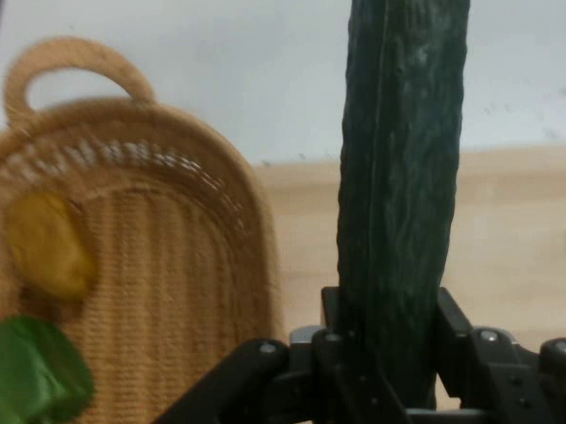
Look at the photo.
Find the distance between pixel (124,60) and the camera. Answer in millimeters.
387

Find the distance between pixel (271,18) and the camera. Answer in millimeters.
526

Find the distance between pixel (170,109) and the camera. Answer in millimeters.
413

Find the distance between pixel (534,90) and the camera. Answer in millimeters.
477

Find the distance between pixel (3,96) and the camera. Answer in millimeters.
412

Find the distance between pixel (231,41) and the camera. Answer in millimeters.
525

